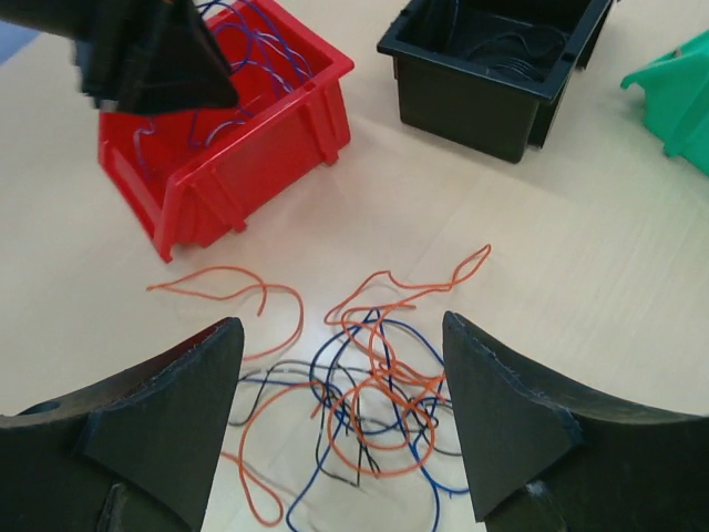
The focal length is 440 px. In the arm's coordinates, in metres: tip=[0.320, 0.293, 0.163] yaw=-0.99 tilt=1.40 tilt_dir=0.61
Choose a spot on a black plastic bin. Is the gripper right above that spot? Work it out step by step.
Black plastic bin: at (491, 55)
Going straight down, the gripper lands at: (378, 411)
Error right in the image ≈ 0.107 m
Error up in the image ≈ 0.285 m
Image right, in the arm's axes = (cos(yaw), sin(yaw)) = (cos(-0.99), sin(-0.99)) = (0.549, -0.836)
Image up, in the arm's axes = (-sin(yaw), cos(yaw)) = (0.836, 0.549)
Move = error right × image right + error up × image up = 0.107 × (0.549, -0.836) + 0.285 × (0.836, 0.549) = (0.297, 0.067) m
New position = tip + move = (0.320, 0.293) + (0.297, 0.067) = (0.617, 0.360) m
Distance to move = √(0.297² + 0.067²) = 0.304 m
Lined up (within 0.02 m)? 0.304 ≥ 0.02, so no
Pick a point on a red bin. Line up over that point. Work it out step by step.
Red bin: at (193, 176)
Going straight down, the gripper lands at: (378, 411)
Error right in the image ≈ -0.100 m
Error up in the image ≈ 0.122 m
Image right, in the arm's axes = (cos(yaw), sin(yaw)) = (cos(-0.99), sin(-0.99)) = (0.549, -0.836)
Image up, in the arm's axes = (-sin(yaw), cos(yaw)) = (0.836, 0.549)
Move = error right × image right + error up × image up = -0.100 × (0.549, -0.836) + 0.122 × (0.836, 0.549) = (0.047, 0.151) m
New position = tip + move = (0.320, 0.293) + (0.047, 0.151) = (0.367, 0.444) m
Distance to move = √(0.047² + 0.151²) = 0.158 m
Lined up to begin with (within 0.02 m)? 0.158 ≥ 0.02, so no
